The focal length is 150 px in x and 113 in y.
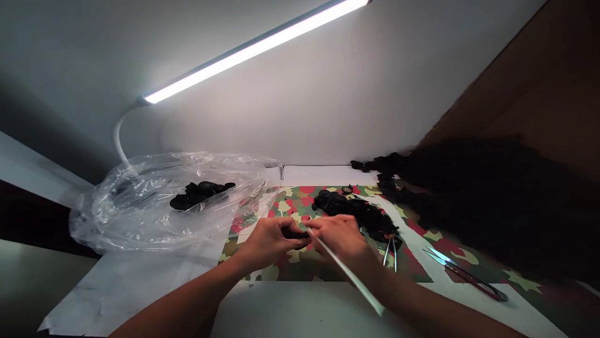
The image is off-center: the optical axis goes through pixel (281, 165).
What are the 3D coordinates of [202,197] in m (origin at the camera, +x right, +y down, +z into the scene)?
(-0.221, 0.118, 0.407)

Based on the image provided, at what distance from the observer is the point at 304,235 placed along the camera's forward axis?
25.6cm

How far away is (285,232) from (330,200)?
0.578 ft

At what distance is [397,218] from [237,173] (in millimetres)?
438

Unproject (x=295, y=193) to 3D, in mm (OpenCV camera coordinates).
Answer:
(40, 113, 444)

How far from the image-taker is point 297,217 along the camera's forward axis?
14.67 inches

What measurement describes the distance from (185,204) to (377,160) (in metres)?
0.643

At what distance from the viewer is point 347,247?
187 millimetres

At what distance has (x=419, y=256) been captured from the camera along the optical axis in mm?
287

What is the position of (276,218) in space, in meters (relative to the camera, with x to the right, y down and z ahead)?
(-0.010, 0.122, 0.253)

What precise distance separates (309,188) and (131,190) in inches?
19.09

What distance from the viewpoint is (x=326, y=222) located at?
228 mm

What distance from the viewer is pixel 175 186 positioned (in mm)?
435

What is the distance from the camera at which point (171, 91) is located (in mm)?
254

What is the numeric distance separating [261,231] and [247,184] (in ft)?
0.670

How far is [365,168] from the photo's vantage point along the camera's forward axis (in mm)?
539

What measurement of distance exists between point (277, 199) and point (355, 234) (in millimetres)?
245

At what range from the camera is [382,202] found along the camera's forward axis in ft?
1.320
